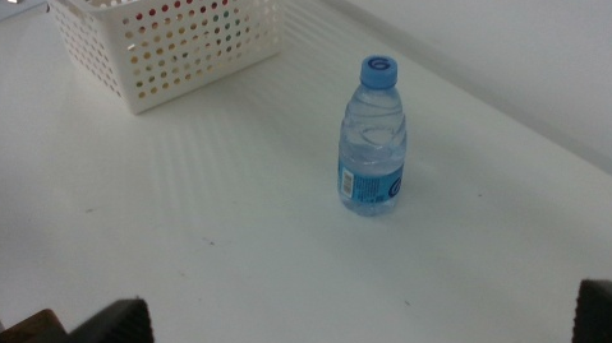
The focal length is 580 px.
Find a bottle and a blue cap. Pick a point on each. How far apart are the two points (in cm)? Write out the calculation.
Bottle: at (373, 125), depth ≈ 51.6 cm
Blue cap: at (378, 68), depth ≈ 49.7 cm
Gap across the image ≈ 4.7 cm
Depth gap = 51.6 − 49.7 = 1.9 cm
Straight-line distance = √(gap across the image² + depth gap²) = √(4.7² + 1.9²) = 5.1 cm
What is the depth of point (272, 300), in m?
0.517
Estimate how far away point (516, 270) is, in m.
0.546
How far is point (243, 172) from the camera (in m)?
0.637
